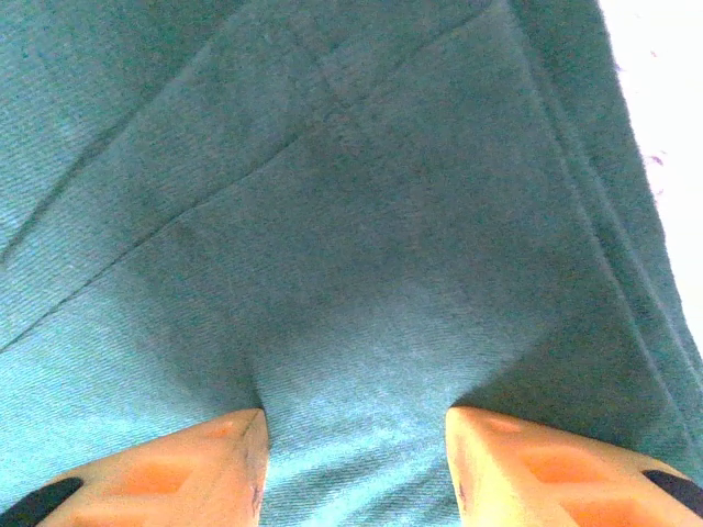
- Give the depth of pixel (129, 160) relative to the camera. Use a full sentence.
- In camera coordinates, pixel (129, 160) has a depth of 6.5 centimetres.
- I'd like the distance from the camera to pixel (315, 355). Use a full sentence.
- The range from the camera to pixel (315, 355) is 8.0 centimetres.
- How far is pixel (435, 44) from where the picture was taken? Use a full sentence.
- Pixel (435, 44) appears at a camera distance of 5.2 centimetres.
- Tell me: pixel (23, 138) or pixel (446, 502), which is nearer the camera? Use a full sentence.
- When pixel (23, 138) and pixel (446, 502) are compared by distance to the camera, the closer is pixel (23, 138).
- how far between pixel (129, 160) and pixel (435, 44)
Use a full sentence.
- Taking depth into account, pixel (129, 160) and pixel (435, 44) are 4.7 centimetres apart.
